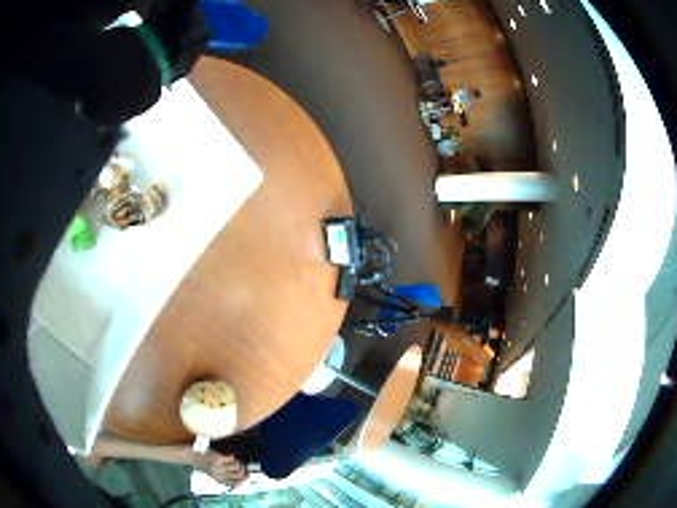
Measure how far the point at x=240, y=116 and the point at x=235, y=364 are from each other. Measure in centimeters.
58 cm.

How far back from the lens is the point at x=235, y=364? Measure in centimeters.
40 cm.

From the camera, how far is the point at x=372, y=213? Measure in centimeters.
207 cm.

